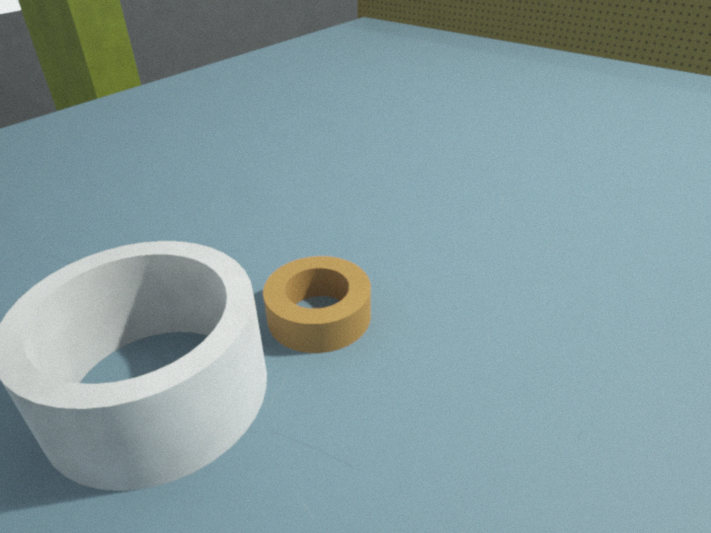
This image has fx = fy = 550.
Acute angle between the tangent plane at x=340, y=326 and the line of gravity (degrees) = 0 deg
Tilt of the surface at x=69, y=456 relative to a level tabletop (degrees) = 90 deg
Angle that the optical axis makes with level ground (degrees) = 37 deg
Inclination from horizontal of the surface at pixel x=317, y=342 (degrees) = 90 deg
